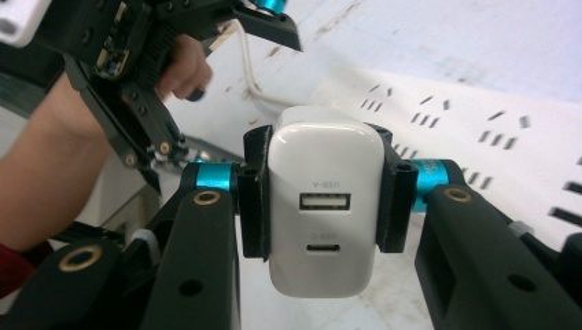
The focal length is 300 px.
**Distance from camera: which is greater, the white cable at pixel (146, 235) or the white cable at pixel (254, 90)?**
The white cable at pixel (254, 90)

